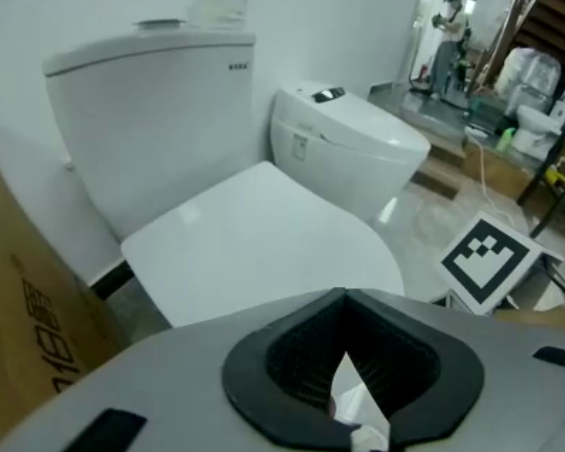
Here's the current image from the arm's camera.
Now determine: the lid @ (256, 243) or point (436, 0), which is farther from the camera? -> Point (436, 0)
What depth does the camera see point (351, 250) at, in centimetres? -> About 38.0 cm
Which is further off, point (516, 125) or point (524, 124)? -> Point (516, 125)
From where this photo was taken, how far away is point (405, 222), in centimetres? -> About 99.6 cm
